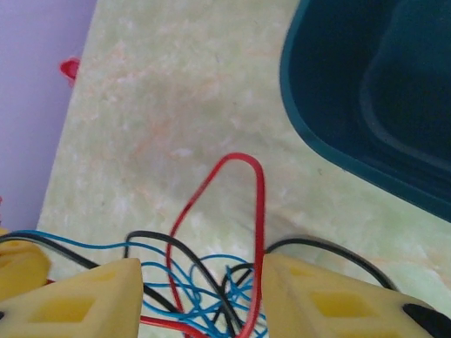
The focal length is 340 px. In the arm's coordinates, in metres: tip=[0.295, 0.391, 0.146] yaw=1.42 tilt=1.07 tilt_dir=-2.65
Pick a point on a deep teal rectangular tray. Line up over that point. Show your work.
Deep teal rectangular tray: pixel (376, 64)
Where the gripper would land: (382, 264)
Gap right in the picture ≈ 0.022 m
Gap up in the picture ≈ 0.101 m
Picture right, in the arm's axes = (cos(yaw), sin(yaw)) = (cos(1.42), sin(1.42)) = (0.150, 0.989)
Picture up, in the arm's axes = (-sin(yaw), cos(yaw)) = (-0.989, 0.150)
Move = gap right × picture right + gap up × picture up = 0.022 × (0.150, 0.989) + 0.101 × (-0.989, 0.150) = (-0.097, 0.037) m
Target = tip + move = (0.295, 0.391) + (-0.097, 0.037) = (0.198, 0.428) m
Distance to move = √((-0.097)² + 0.037²) = 0.104 m
Already lined up (within 0.02 m)? 0.104 ≥ 0.02, so no
